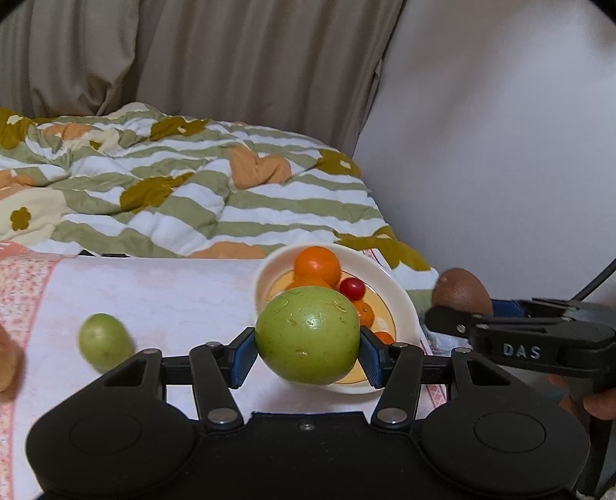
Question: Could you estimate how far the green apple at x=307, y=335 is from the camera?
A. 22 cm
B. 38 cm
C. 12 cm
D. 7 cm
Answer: C

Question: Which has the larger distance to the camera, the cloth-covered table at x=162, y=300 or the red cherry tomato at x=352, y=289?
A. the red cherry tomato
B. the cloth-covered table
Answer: A

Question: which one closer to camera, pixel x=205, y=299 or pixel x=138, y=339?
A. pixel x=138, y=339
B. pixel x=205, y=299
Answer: A

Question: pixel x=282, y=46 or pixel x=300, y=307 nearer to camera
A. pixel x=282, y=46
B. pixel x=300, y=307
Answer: B

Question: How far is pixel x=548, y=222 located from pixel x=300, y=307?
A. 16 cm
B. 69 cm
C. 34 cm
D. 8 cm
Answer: B

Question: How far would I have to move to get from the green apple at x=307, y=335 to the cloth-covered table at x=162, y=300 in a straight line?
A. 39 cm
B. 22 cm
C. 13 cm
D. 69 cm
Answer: B

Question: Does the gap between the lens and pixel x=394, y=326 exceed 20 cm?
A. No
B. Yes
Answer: B

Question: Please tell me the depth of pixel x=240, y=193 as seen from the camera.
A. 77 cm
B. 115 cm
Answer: A

